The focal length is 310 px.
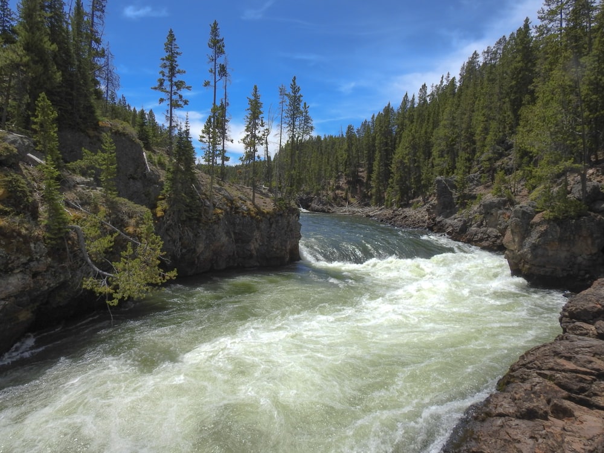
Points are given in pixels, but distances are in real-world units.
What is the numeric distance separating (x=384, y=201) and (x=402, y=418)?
69.9 meters

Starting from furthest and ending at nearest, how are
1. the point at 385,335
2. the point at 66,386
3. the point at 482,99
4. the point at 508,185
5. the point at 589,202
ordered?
the point at 482,99 → the point at 508,185 → the point at 589,202 → the point at 385,335 → the point at 66,386

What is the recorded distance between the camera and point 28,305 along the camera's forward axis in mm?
9594

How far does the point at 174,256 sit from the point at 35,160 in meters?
7.94

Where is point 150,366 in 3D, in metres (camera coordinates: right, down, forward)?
(-4.46, 4.11, 9.03)

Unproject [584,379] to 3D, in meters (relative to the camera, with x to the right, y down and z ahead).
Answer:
(6.10, 3.29, 6.63)

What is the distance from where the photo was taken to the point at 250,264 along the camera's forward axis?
22.5 meters

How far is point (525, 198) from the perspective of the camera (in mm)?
31203

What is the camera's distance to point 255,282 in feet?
61.3

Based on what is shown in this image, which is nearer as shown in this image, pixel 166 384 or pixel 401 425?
pixel 401 425

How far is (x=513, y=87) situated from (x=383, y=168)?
32.8m

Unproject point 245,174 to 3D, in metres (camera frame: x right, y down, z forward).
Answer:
(-9.44, -8.63, 51.41)

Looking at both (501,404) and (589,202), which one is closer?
(501,404)

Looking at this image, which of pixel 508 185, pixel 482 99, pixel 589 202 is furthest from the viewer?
pixel 482 99

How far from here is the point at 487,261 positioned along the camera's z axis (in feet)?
80.8

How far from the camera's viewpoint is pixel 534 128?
2503cm

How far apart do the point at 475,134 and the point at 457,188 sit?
14.2 metres

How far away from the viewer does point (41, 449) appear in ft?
19.9

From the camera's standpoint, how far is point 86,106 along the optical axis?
65.0 ft

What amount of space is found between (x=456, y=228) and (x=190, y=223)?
105 feet

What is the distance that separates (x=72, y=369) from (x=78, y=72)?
64.4ft

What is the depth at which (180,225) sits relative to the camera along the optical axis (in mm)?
18344

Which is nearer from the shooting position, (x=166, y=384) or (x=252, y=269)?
(x=166, y=384)
